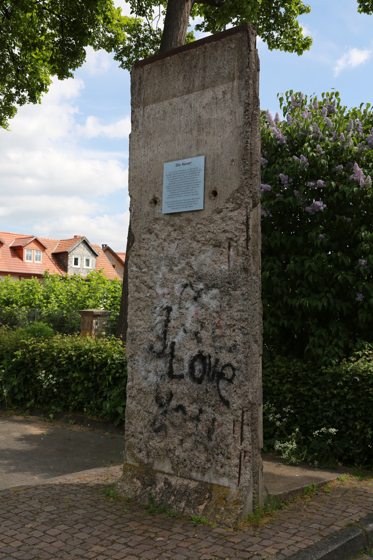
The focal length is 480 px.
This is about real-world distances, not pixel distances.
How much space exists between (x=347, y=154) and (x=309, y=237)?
122 cm

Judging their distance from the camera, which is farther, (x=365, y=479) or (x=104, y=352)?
(x=104, y=352)

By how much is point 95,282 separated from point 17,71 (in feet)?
21.4

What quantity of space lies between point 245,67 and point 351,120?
3039mm

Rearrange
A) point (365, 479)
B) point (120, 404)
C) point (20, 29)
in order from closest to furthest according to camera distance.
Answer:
point (365, 479) < point (120, 404) < point (20, 29)

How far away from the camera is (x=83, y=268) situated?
4691 cm

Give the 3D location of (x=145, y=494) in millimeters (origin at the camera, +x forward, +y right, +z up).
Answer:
(4305, -364, -1917)

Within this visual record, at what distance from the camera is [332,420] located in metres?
5.66

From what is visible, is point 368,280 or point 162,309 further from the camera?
point 368,280

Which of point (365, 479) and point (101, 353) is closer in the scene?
point (365, 479)

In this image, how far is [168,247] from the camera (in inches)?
177

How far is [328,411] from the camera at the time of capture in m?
5.66

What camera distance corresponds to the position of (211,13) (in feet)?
38.7

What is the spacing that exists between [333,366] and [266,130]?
3351 millimetres

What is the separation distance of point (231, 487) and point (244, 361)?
3.29 ft

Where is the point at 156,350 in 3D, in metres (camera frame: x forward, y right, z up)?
(4.47, -0.28, -0.66)

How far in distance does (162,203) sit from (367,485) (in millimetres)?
3484

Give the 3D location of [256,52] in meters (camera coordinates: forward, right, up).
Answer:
(4.14, 0.60, 1.96)

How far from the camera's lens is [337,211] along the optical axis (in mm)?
6367

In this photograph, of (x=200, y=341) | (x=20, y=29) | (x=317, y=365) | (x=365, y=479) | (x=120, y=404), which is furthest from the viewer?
(x=20, y=29)

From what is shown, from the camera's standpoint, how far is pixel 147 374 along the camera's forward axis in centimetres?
451

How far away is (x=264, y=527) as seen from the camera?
3711 mm

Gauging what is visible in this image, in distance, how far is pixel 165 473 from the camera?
426cm
